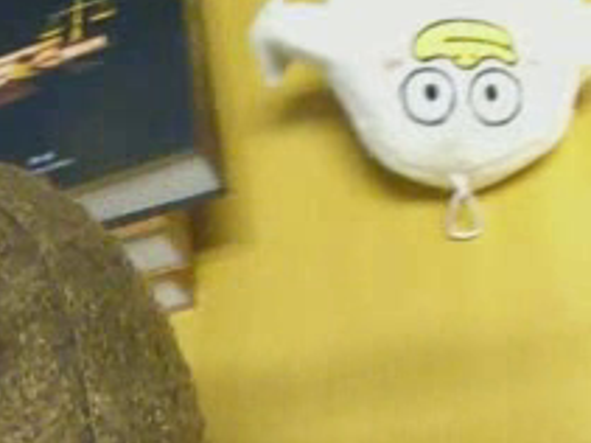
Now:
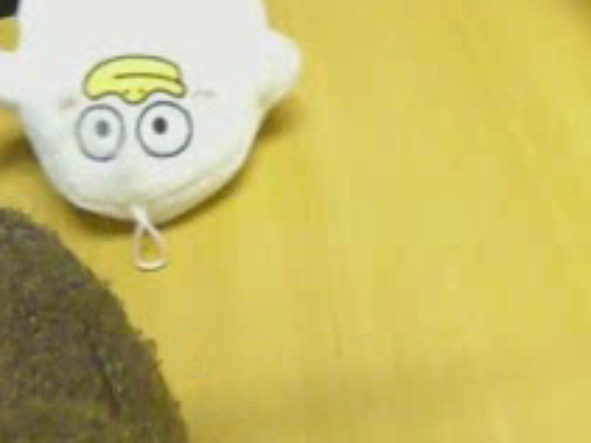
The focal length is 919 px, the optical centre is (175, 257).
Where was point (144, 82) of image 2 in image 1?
[475, 47]
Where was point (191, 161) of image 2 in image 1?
[520, 130]
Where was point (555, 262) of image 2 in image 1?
out of view
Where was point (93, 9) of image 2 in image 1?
out of view
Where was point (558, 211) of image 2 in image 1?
out of view
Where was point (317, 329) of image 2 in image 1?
out of view
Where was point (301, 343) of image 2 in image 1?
out of view
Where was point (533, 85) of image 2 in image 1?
out of view
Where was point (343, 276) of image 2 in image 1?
out of view
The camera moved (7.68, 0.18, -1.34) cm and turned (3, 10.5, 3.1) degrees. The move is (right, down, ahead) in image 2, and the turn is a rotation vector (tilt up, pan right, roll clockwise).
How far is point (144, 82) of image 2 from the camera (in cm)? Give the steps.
In image 1: (475, 47)
Lens distortion: too large to triangulate
Estimated depth ≈ 46.8 cm
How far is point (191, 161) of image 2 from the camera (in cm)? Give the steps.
In image 1: (520, 130)
Lens distortion: too large to triangulate
Estimated depth ≈ 47.6 cm
